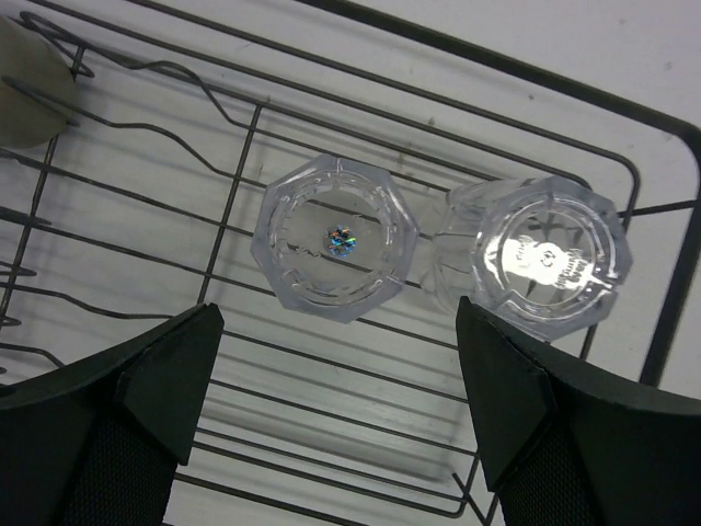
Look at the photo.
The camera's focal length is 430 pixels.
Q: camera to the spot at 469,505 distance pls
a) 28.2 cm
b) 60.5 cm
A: a)
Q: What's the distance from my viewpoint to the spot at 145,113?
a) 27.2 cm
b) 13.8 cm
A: a)
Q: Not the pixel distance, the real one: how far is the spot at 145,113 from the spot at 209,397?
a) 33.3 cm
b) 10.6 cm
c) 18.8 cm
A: c)
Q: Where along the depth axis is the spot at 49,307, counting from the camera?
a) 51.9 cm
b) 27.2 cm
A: b)
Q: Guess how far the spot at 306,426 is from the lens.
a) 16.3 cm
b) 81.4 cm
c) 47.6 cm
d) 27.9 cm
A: d)
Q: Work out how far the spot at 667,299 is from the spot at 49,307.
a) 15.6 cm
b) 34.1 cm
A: b)
